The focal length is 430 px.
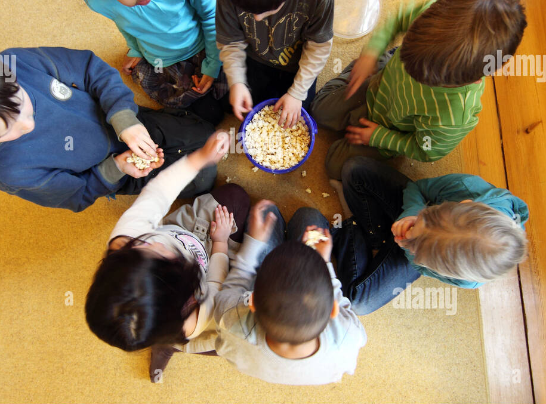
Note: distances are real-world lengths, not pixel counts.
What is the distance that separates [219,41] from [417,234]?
763 mm

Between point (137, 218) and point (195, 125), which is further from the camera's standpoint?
point (195, 125)

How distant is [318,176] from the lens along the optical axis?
1590 millimetres

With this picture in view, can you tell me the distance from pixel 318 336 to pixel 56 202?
2.64 ft

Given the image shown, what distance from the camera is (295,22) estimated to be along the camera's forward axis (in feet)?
3.55

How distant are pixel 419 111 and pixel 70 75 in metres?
0.94

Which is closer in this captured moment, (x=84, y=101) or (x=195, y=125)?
(x=84, y=101)

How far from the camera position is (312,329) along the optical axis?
3.10 ft

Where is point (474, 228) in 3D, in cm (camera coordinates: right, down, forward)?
(46, 6, 103)

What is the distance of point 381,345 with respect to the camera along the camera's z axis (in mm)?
1563

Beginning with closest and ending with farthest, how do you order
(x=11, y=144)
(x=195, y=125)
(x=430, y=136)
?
(x=11, y=144)
(x=430, y=136)
(x=195, y=125)

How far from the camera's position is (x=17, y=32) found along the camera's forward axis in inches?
62.4

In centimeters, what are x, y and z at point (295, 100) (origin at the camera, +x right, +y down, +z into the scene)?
(7, -31, 130)

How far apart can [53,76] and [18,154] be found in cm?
24

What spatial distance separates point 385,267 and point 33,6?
1.62m

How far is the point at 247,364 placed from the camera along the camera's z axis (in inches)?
43.7

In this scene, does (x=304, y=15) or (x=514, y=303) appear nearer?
(x=304, y=15)

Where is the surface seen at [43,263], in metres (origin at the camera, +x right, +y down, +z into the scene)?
(-0.85, 0.23, 1.56)

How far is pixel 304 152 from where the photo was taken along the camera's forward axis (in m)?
1.40

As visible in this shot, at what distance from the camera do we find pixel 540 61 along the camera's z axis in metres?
1.58

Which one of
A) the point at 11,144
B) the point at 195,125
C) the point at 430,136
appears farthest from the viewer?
the point at 195,125

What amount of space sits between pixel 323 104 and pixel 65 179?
849 millimetres

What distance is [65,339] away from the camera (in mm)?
1555
